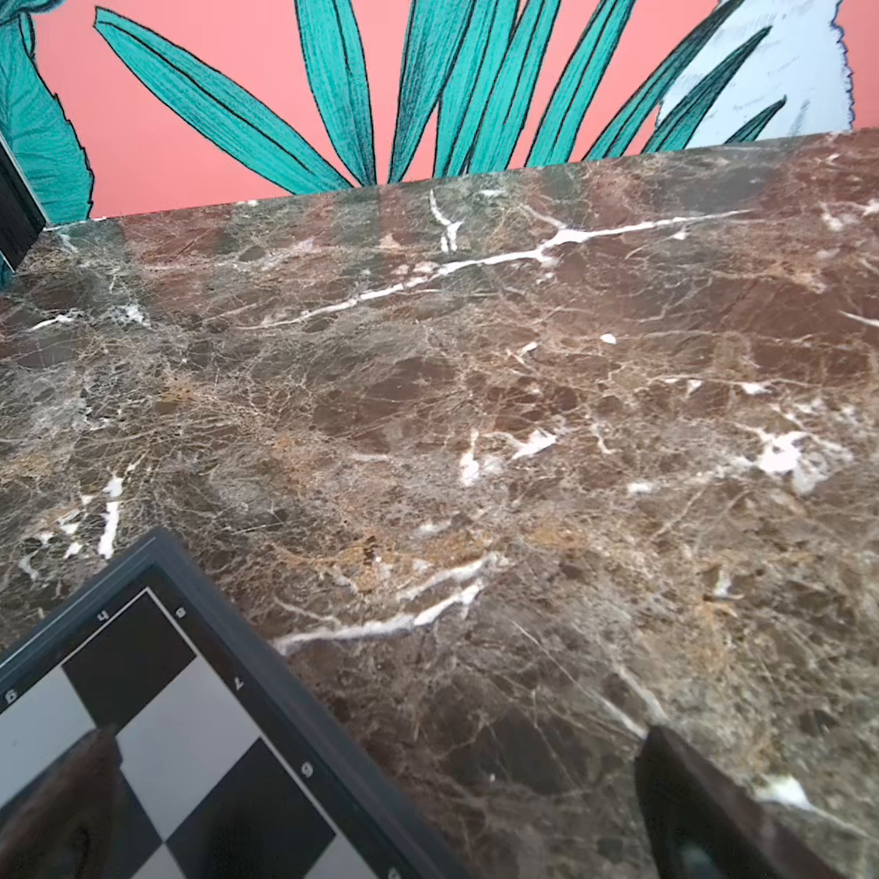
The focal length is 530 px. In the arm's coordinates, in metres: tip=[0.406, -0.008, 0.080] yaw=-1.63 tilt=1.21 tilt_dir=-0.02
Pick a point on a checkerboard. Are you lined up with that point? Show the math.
Checkerboard: at (270, 840)
Where the gripper would land if it went straight down: (384, 796)
Error right in the image: about -0.026 m
Error up in the image: about -0.006 m
Image right, in the arm's axes = (cos(yaw), sin(yaw)) = (cos(-1.63), sin(-1.63)) = (-0.059, -0.998)
Image up, in the arm's axes = (-sin(yaw), cos(yaw)) = (0.998, -0.059)
Move = error right * image right + error up * image up = -0.026 * (-0.059, -0.998) + (-0.006) * (0.998, -0.059) = (-0.004, 0.026) m
Target = tip + move = (0.406, -0.008) + (-0.004, 0.026) = (0.402, 0.018) m
Length of the move = sqrt((-0.004)^2 + 0.026^2) = 0.026 m
Lined up (within 0.02 m)? 0.026 >= 0.02, so no
